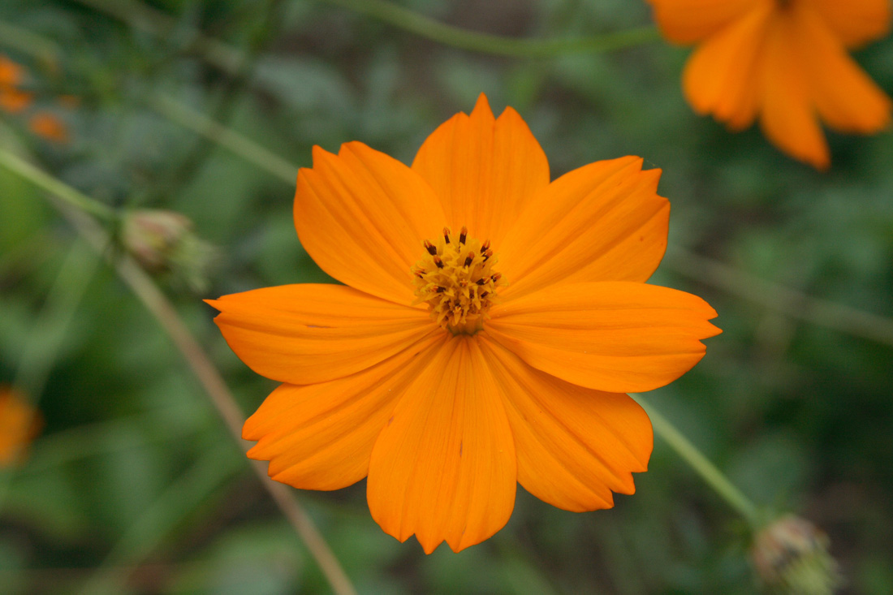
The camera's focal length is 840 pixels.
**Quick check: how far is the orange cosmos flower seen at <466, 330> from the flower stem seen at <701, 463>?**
Roughly 39 millimeters.

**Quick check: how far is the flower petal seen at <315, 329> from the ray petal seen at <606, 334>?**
Roughly 33 millimeters.

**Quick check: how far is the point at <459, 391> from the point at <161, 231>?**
Roughly 49 millimeters.

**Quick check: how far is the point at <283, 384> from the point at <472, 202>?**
Roughly 31 millimeters.

